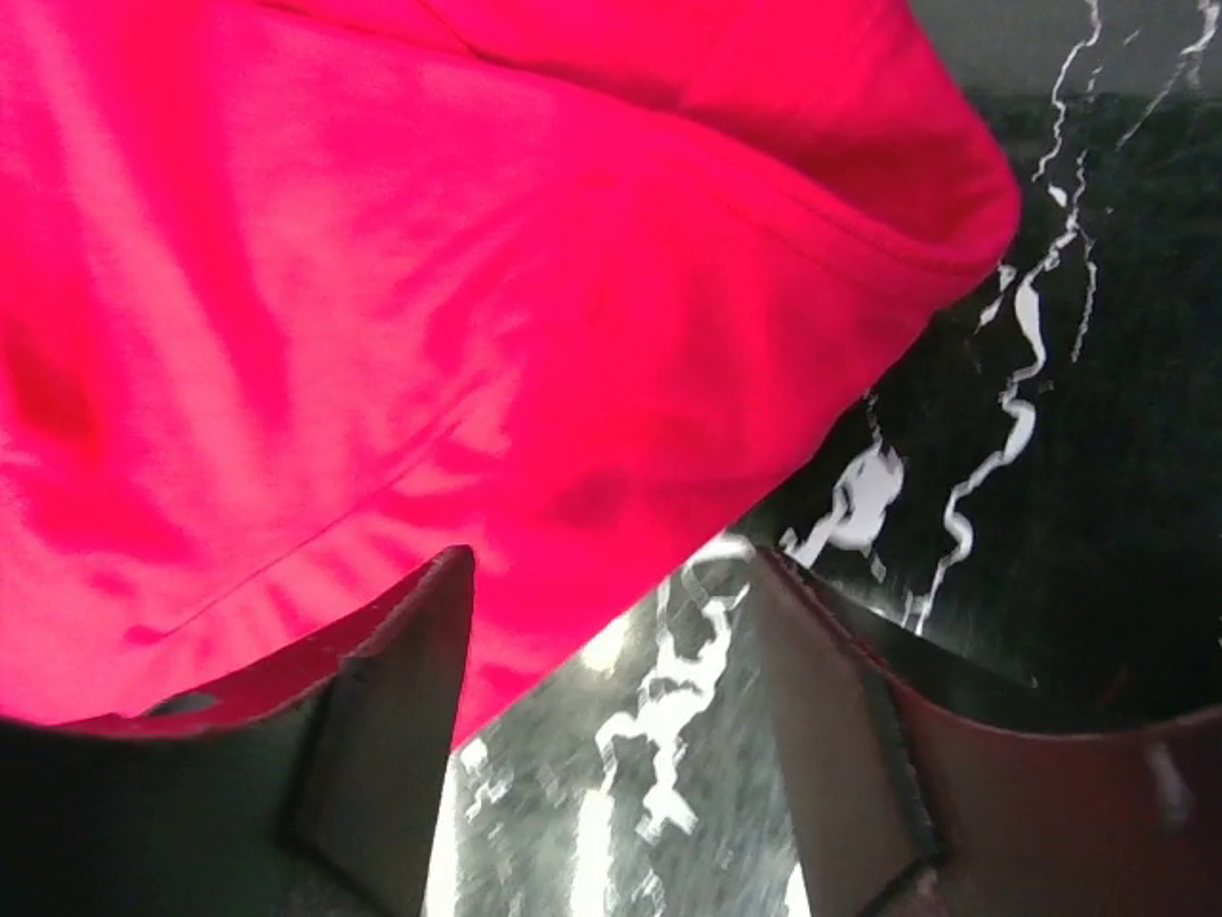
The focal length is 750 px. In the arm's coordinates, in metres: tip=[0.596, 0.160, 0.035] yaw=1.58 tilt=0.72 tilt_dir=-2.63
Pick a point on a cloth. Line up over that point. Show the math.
Cloth: pixel (379, 281)
Where the gripper would land: (637, 540)
Offset right in the picture ≈ -0.059 m
Offset up in the picture ≈ 0.055 m
Picture right, in the arm's axes = (cos(yaw), sin(yaw)) = (cos(1.58), sin(1.58)) = (-0.009, 1.000)
Picture up, in the arm's axes = (-sin(yaw), cos(yaw)) = (-1.000, -0.009)
Move = offset right × picture right + offset up × picture up = -0.059 × (-0.009, 1.000) + 0.055 × (-1.000, -0.009) = (-0.054, -0.059) m
New position = tip + move = (0.596, 0.160) + (-0.054, -0.059) = (0.542, 0.101) m
Distance to move = √((-0.054)² + (-0.059)²) = 0.080 m
Already lined up (within 0.02 m)? 0.080 ≥ 0.02, so no
